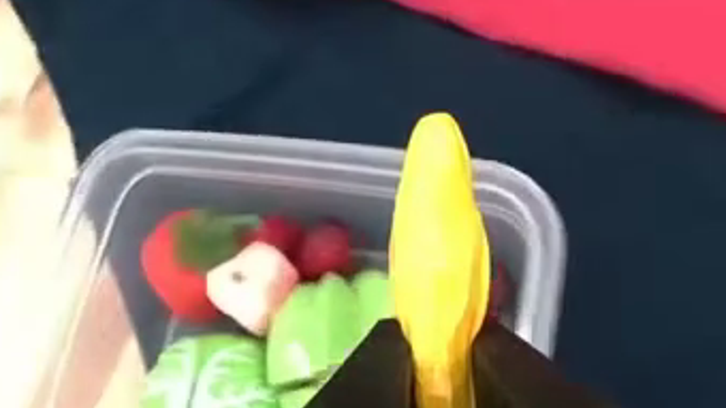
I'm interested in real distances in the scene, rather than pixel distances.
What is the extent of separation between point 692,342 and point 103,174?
0.211 meters

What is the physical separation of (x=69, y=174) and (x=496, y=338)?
29.2 cm

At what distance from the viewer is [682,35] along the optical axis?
24.3cm

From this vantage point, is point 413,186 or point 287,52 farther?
point 287,52

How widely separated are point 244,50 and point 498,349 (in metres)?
0.251

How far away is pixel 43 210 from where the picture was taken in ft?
1.097

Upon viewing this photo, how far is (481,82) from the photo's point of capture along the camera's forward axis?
0.887 ft

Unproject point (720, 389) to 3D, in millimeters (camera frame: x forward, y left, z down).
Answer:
(206, -109, 57)

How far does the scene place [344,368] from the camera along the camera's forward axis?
85 millimetres

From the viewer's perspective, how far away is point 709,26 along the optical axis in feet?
0.792

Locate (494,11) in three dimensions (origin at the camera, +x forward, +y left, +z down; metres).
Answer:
(0.272, -0.051, -0.075)

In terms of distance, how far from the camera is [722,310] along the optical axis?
21.3 centimetres

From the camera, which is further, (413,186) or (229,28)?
(229,28)

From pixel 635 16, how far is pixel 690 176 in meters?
0.063

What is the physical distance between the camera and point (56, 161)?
1.124 feet

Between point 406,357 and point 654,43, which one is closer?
point 406,357

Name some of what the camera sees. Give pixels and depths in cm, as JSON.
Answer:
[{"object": "yellow banana", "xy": [440, 327], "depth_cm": 9.6}, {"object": "small pale cube", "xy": [248, 289], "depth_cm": 23.0}, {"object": "strawberry", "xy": [180, 255], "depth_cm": 24.9}]

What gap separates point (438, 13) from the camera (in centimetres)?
28.3
